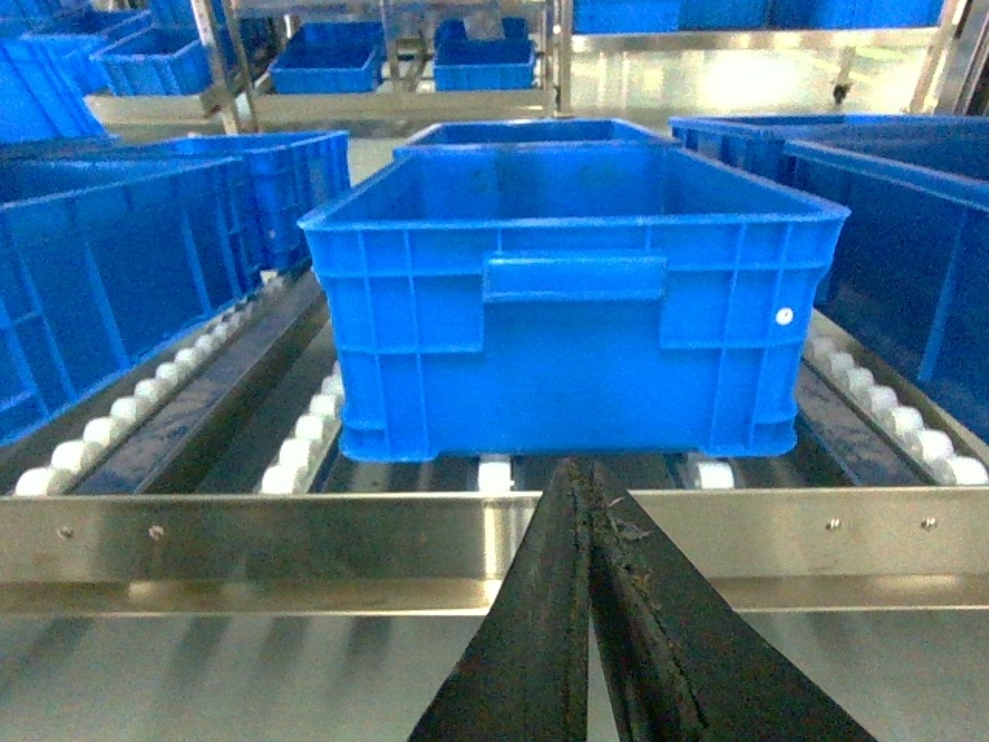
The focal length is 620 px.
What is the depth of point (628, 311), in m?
0.373
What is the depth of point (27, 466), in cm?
47.9
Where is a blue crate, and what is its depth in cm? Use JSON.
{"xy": [523, 294], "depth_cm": 35.1}
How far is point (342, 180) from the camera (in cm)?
112.6
